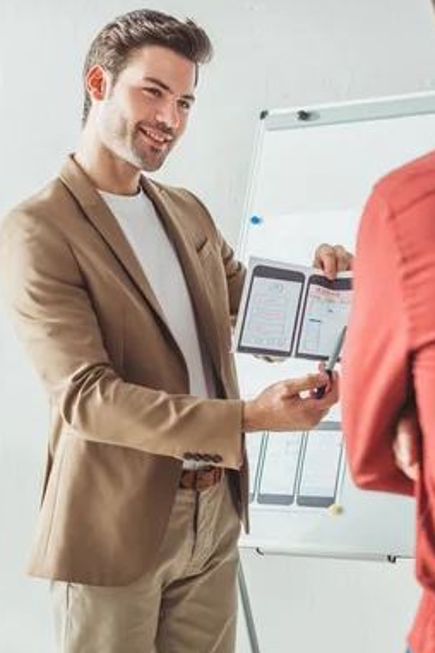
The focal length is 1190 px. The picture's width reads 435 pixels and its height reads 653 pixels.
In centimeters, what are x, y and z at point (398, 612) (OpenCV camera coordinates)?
(49, 78, 321)

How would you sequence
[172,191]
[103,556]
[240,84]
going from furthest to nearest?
1. [240,84]
2. [172,191]
3. [103,556]

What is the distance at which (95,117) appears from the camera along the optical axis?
2371mm

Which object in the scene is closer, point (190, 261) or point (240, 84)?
point (190, 261)

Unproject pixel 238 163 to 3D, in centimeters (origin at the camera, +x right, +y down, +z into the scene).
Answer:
(6, -46, 337)

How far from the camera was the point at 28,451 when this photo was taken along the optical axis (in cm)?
352

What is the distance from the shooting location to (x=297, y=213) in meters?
2.95

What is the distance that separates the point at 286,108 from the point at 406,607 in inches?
53.9

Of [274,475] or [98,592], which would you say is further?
[274,475]

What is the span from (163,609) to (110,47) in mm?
1102

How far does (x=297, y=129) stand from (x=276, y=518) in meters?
0.99

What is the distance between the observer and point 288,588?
331 cm

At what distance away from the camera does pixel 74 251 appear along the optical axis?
2196mm

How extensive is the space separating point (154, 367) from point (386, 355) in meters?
1.13

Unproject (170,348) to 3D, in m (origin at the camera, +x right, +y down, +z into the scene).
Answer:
(-0.09, 0.04, 2.25)

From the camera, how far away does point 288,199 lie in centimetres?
297

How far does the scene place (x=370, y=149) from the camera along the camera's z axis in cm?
290

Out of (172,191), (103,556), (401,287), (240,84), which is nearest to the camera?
(401,287)

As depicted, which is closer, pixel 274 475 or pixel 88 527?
pixel 88 527

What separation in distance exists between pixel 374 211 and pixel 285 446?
173 centimetres

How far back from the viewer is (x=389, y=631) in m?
3.22

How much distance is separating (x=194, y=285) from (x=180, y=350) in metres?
0.16

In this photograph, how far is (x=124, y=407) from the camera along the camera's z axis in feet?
6.77
